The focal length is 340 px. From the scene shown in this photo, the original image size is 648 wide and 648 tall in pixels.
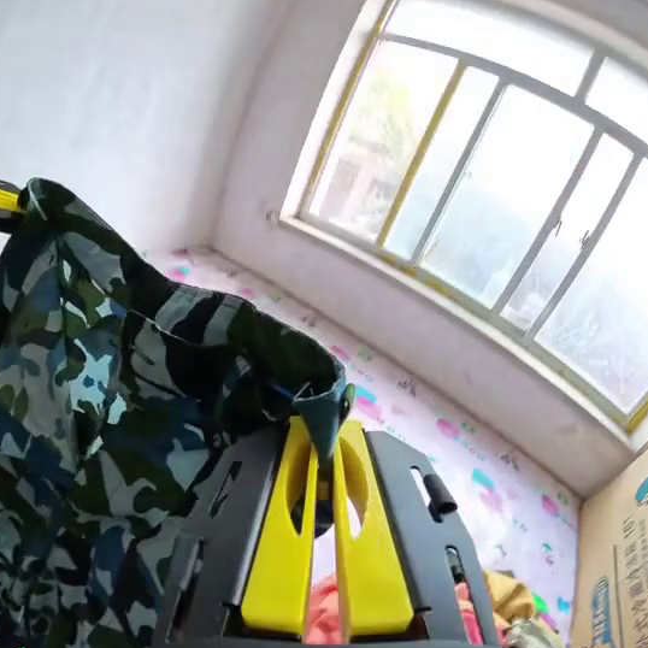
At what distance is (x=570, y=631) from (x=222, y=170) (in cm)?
399.4

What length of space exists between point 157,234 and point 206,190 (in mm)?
577

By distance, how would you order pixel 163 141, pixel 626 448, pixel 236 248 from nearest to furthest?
pixel 626 448 < pixel 163 141 < pixel 236 248

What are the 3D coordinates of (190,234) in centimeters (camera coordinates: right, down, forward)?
(-118.7, -85.6, 298.6)

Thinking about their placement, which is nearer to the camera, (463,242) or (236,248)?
(463,242)

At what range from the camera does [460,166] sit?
7.320ft

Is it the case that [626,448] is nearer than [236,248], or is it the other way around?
[626,448]

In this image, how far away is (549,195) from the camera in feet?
6.405

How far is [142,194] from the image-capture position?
2392 millimetres

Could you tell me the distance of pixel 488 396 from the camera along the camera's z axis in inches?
85.87

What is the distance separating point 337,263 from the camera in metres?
2.599

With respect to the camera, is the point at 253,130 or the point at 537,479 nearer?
the point at 537,479

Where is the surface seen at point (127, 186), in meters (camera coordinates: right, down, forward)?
(-1.418, -1.095, 2.248)

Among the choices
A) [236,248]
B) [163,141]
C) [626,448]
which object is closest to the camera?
[626,448]

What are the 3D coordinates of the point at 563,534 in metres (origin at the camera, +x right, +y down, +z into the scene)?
(1.505, 1.180, 1.500)

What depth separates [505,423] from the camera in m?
2.144

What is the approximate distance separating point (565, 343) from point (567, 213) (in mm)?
889

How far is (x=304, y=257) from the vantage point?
9.002ft

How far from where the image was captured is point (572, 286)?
1.982 metres

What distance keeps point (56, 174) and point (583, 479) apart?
412.5 centimetres

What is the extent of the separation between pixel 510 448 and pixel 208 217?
315.7cm

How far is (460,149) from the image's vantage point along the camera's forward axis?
2.210m

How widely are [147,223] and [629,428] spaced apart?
12.997ft
